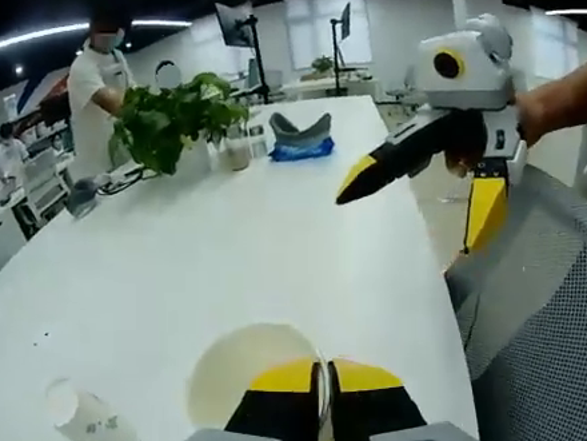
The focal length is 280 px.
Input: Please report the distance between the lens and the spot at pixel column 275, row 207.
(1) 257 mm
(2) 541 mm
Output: 2
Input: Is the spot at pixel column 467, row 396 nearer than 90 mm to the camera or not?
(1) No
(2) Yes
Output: 1
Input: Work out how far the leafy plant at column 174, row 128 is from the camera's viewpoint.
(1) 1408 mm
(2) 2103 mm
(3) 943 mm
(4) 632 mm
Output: 4
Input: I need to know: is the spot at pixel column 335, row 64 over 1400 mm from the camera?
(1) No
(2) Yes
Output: 2
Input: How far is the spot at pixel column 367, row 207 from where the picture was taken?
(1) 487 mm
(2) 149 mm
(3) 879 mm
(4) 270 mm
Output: 1
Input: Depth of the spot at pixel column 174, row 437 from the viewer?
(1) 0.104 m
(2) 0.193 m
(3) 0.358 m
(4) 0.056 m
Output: 2
